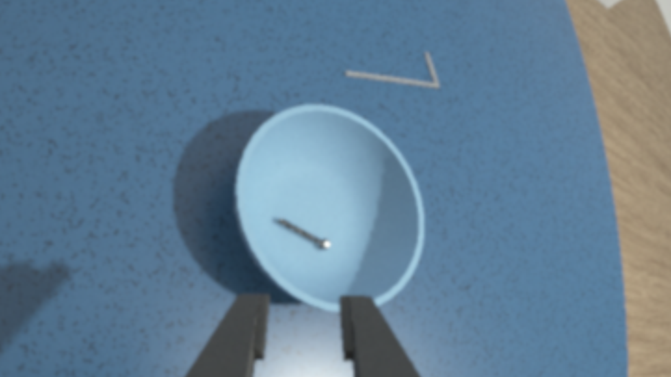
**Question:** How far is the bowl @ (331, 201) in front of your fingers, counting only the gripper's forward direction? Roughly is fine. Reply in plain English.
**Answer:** The bowl lies ahead of the gripper tips, along the gripper axis, by 122 millimeters.

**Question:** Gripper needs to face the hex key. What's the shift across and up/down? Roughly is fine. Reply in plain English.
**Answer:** You point straight at the hex key after moving 59 millimeters right and 9 millimeters up.

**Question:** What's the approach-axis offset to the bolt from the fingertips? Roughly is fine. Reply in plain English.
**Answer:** To be level with the bolt, the gripper must still advance 101 millimeters.

